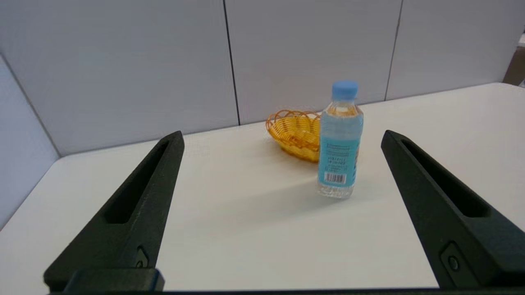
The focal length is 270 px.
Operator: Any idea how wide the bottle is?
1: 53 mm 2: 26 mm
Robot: 1
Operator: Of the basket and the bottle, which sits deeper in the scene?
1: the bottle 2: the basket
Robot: 2
